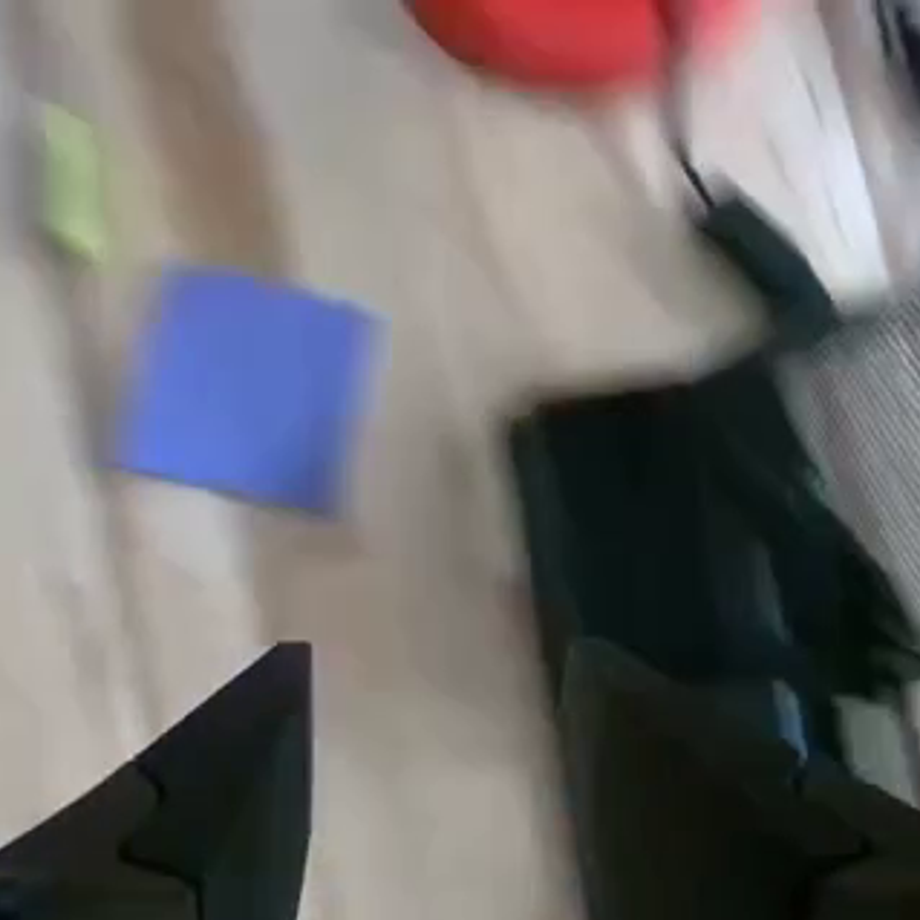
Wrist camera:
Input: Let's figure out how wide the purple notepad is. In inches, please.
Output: about 3.1 inches
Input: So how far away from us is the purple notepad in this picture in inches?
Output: about 12.9 inches
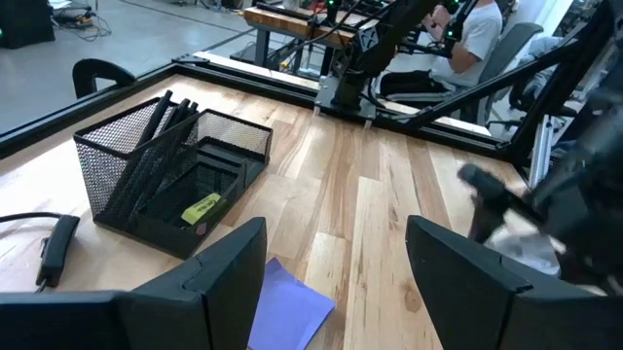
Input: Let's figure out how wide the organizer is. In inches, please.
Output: about 6.5 inches
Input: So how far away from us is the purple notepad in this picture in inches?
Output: about 11.1 inches
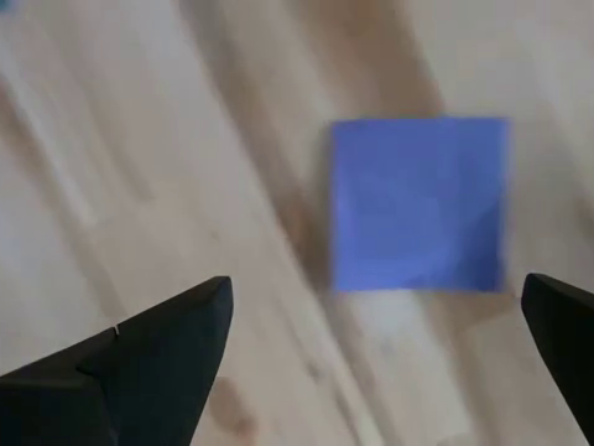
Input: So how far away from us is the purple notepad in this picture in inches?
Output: about 6.9 inches
